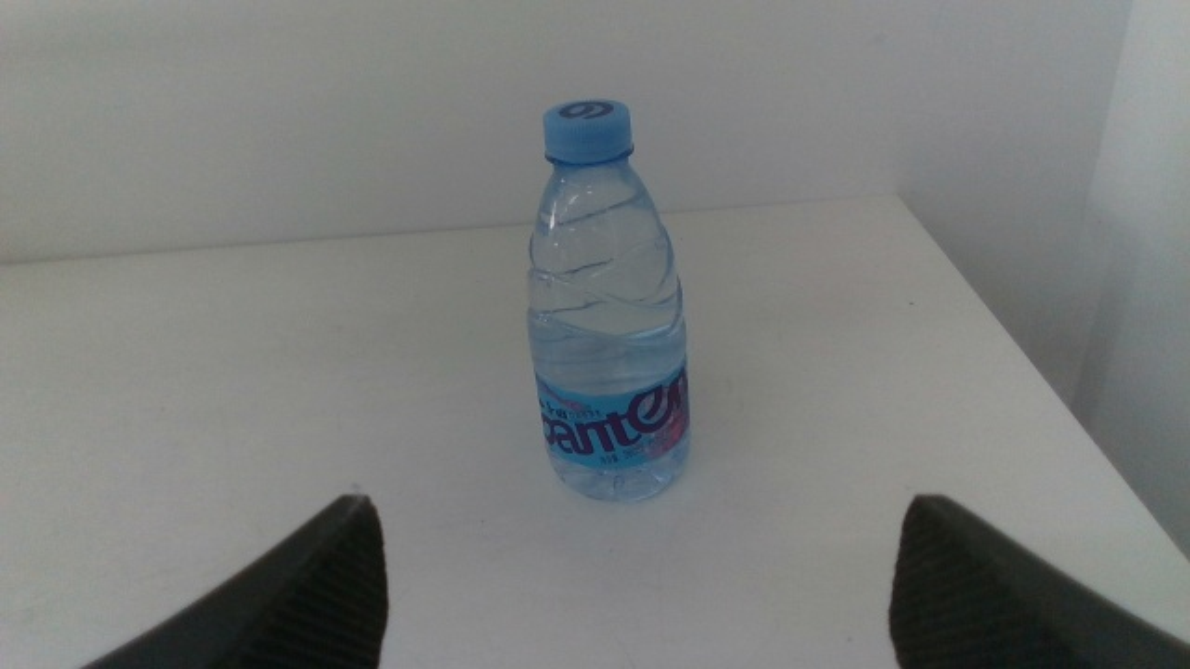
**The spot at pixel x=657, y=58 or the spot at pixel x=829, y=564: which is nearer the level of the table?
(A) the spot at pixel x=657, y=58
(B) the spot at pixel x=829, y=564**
B

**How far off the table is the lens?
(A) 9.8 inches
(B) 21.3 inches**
A

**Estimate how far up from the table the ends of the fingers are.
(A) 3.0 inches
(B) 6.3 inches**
B

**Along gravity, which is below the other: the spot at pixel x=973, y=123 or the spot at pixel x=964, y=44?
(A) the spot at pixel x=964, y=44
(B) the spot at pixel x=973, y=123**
B

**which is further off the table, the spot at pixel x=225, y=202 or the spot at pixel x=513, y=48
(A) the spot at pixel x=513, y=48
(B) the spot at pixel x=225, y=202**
A

